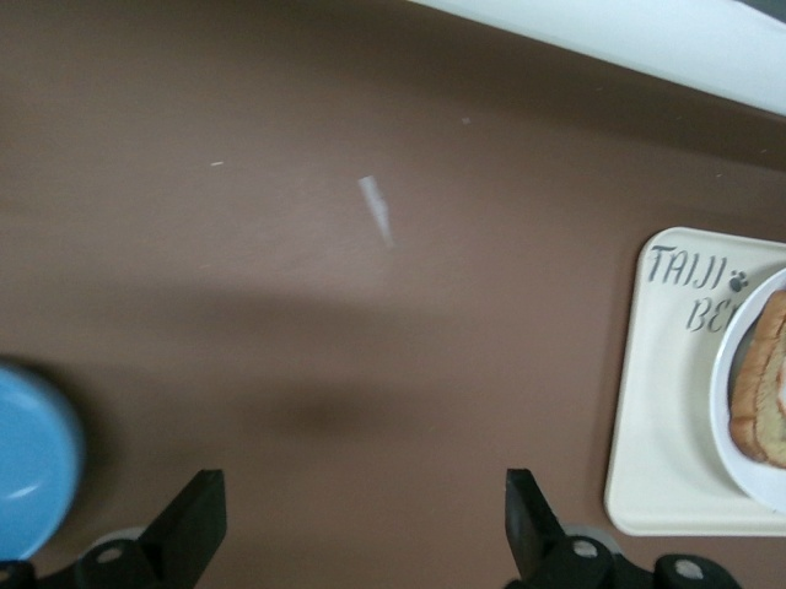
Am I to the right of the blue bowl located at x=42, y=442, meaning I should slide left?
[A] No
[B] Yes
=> [B]
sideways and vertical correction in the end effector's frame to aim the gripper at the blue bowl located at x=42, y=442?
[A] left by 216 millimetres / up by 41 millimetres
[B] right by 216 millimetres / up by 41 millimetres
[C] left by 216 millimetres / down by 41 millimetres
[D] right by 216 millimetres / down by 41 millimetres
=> [C]
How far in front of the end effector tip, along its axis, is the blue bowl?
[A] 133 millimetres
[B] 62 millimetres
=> [A]
